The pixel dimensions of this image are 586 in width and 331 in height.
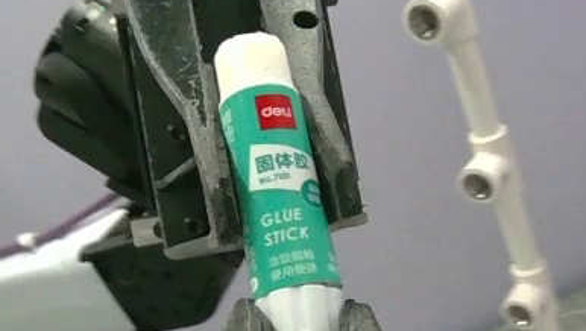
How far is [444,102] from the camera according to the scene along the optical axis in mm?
741

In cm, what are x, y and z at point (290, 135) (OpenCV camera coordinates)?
(0.0, -0.6, 14.8)

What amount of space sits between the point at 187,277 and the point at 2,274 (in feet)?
0.410

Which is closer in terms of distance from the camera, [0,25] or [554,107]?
[0,25]

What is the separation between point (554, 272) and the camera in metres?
0.841

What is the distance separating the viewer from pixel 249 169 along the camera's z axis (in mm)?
145

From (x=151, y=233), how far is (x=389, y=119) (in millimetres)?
458

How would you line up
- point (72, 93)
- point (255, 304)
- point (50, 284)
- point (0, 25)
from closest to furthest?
point (255, 304) → point (72, 93) → point (50, 284) → point (0, 25)

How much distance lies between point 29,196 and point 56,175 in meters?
0.038

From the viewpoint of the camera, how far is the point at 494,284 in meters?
0.827

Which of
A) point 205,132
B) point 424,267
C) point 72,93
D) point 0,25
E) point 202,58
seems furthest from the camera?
point 424,267

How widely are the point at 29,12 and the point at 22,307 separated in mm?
382

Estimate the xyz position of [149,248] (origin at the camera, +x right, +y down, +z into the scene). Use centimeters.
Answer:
(-7.0, 4.1, 32.9)

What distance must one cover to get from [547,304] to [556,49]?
0.297 m

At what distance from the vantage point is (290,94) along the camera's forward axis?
0.156 m

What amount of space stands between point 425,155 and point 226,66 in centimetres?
62.0

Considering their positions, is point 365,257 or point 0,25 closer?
point 0,25

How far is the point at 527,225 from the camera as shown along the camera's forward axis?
0.605 m

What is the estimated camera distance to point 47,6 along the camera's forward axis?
26.61 inches

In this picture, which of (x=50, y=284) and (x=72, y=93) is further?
(x=50, y=284)

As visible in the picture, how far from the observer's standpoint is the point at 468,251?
80.6cm

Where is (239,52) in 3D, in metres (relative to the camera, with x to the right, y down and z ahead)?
(-0.012, -0.026, 0.160)

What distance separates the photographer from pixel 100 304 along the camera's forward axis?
14.19 inches
